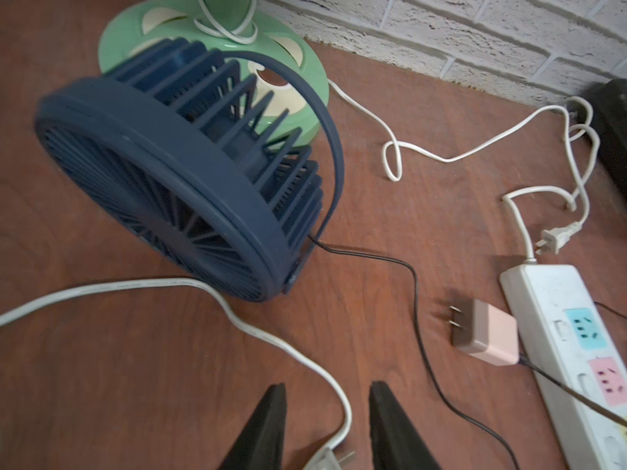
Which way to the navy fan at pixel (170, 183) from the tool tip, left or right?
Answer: left
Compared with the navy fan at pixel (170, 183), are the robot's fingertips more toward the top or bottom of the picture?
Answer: bottom
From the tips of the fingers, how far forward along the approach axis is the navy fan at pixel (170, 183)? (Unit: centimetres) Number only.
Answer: 2.4
